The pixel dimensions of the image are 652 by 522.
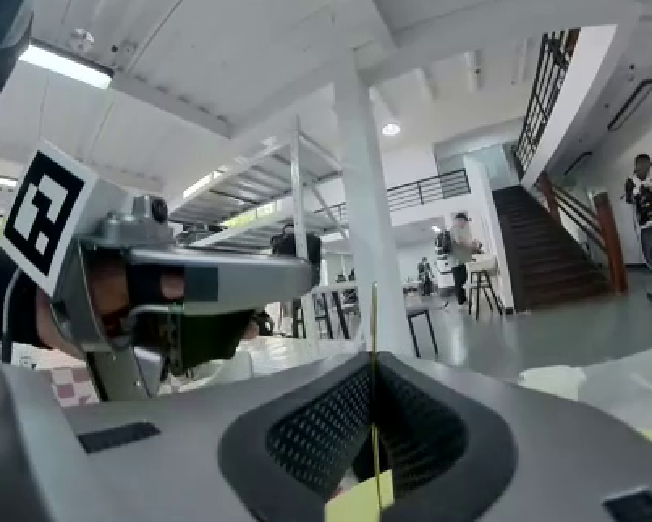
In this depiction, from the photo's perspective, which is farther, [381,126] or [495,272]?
[381,126]

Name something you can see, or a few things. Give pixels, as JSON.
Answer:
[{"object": "thin golden spoon", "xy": [374, 335]}]

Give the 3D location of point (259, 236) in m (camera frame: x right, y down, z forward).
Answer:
(-0.483, -0.171, 1.790)

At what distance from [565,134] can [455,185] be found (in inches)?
160.21

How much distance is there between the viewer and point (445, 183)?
636.5 centimetres

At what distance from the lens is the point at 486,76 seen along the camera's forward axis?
4756 mm

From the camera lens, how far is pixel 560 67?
178.9cm

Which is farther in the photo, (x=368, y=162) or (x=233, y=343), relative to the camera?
(x=368, y=162)

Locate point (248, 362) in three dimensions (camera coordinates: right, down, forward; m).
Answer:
(-0.311, 0.397, 0.944)

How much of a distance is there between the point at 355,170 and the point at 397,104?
20.073ft

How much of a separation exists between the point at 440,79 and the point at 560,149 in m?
4.14

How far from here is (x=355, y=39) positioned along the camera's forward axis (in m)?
1.51

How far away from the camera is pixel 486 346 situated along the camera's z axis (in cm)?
185.9

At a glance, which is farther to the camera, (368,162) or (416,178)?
(416,178)

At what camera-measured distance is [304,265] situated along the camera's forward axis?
0.506ft

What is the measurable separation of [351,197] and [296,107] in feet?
3.87

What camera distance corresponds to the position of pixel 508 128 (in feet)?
17.93

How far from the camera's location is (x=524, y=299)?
7.965 feet
